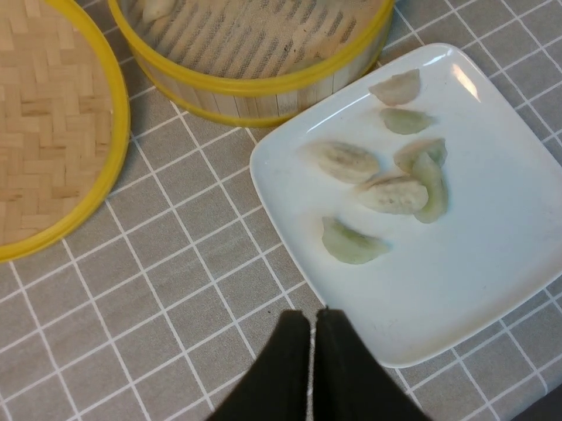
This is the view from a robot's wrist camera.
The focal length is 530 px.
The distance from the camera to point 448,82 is 48.6 centimetres.
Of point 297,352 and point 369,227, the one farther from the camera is point 369,227.
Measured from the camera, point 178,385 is 42.9 centimetres away.
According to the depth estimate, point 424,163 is 44.8 centimetres from the camera.
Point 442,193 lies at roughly 44.2 centimetres from the camera.
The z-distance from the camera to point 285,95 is 44.5 centimetres.
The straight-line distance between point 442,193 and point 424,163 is 3.0 centimetres.
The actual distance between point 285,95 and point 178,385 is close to 25.4 centimetres.
